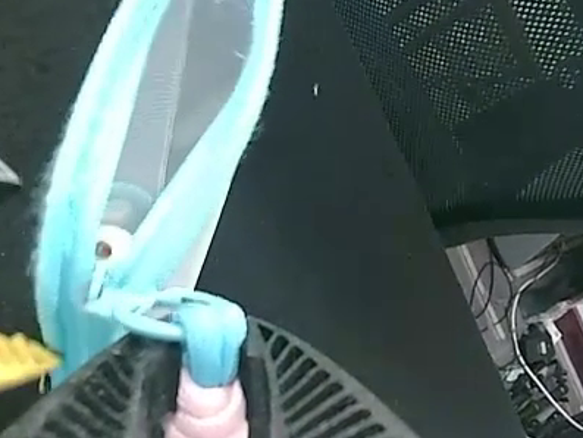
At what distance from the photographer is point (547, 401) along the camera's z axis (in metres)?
1.339

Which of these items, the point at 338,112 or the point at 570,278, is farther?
the point at 570,278

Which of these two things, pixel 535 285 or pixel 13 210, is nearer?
pixel 13 210

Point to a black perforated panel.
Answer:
[486,22]

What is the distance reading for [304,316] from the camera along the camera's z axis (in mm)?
404

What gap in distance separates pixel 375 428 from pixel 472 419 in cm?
39.3

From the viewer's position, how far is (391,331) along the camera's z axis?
17.39 inches

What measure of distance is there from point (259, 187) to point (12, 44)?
0.527 feet

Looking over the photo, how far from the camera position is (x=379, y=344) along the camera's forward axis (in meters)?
0.432

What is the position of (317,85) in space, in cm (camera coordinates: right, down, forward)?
(1.8, -9.3, 47.0)

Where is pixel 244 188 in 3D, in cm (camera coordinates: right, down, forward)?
(-2.9, -1.8, 40.6)

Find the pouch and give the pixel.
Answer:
(162, 140)

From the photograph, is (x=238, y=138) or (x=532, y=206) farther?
(x=532, y=206)

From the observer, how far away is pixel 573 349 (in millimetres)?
1456

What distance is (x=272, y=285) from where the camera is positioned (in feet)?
1.301

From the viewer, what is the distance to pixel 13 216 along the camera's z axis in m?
0.319

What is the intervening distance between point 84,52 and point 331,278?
0.201 metres

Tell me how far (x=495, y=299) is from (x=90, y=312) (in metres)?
1.385

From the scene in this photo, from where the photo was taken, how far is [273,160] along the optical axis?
1.397 feet
